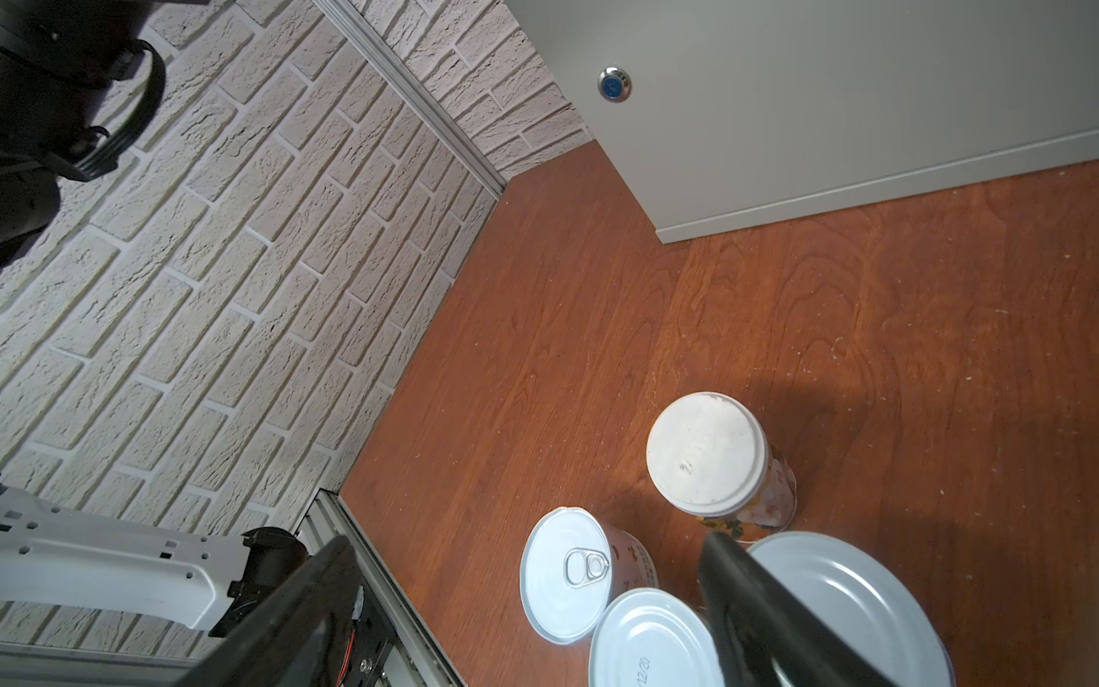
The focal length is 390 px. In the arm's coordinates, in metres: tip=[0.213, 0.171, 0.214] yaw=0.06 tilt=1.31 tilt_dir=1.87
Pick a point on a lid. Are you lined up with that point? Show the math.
Lid: at (707, 445)
Spot straight below the gripper: (779, 643)
Offset right in the picture ≈ 0.016 m, ignoring height (the point only appears left of the landing spot because of the viewpoint)
Offset up in the picture ≈ 0.077 m
Picture right, in the arm's axes = (cos(yaw), sin(yaw)) = (cos(0.06), sin(0.06)) = (0.998, 0.060)
Picture up, in the arm's axes = (-sin(yaw), cos(yaw)) = (-0.060, 0.998)
Move = offset right * picture right + offset up * picture up = 0.016 * (0.998, 0.060) + 0.077 * (-0.060, 0.998) = (0.011, 0.078) m
Goal = tip + move = (0.213, 0.171) + (0.011, 0.078) = (0.224, 0.249) m
Length of the move = sqrt(0.011^2 + 0.078^2) = 0.079 m
Lined up (within 0.02 m)? 0.079 >= 0.02, so no
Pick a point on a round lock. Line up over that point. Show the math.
Round lock: at (612, 77)
Spot straight below the gripper: (779, 643)
Offset right in the picture ≈ 0.063 m, ignoring height (the point only appears left of the landing spot because of the viewpoint)
Offset up in the picture ≈ 0.314 m
Picture right, in the arm's axes = (cos(yaw), sin(yaw)) = (cos(0.06), sin(0.06)) = (0.998, 0.060)
Picture up, in the arm's axes = (-sin(yaw), cos(yaw)) = (-0.060, 0.998)
Move = offset right * picture right + offset up * picture up = 0.063 * (0.998, 0.060) + 0.314 * (-0.060, 0.998) = (0.044, 0.317) m
Goal = tip + move = (0.213, 0.171) + (0.044, 0.317) = (0.257, 0.488) m
Length of the move = sqrt(0.044^2 + 0.317^2) = 0.320 m
Lined up before moving (within 0.02 m)? 0.320 >= 0.02, so no
